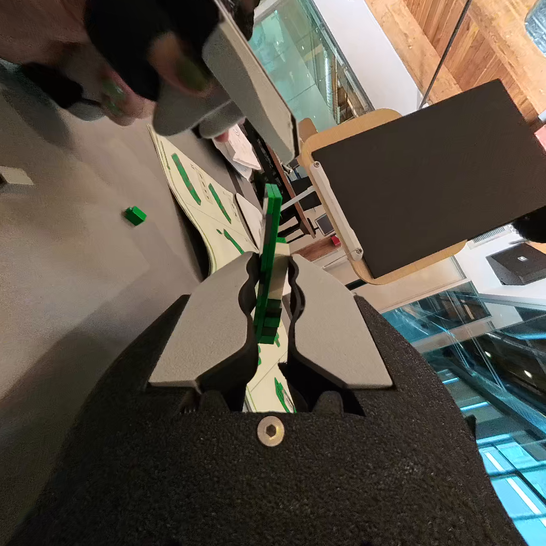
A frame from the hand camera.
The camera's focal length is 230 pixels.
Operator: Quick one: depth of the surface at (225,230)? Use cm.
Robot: Its depth is about 30.0 cm.
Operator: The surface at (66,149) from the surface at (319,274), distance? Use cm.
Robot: Estimated: 17.0 cm.
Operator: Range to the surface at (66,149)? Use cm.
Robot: Depth: 14.0 cm.
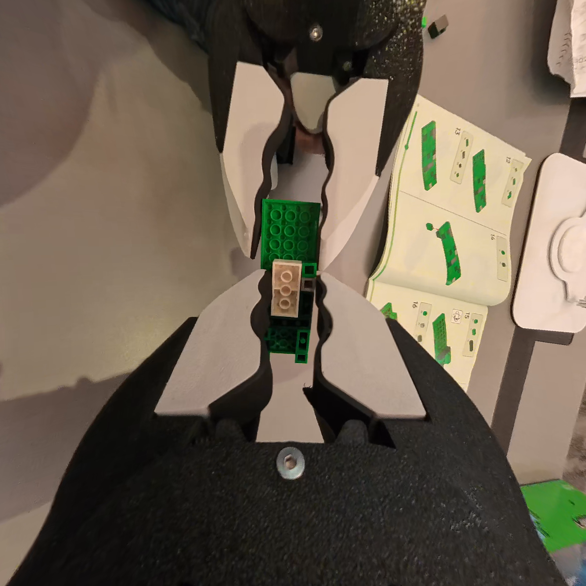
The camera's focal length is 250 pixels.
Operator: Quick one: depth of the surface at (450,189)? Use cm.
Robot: Its depth is about 27.4 cm.
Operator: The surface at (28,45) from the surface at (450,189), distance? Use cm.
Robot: Estimated: 37.2 cm.
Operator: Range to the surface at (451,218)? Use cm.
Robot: Depth: 27.2 cm.
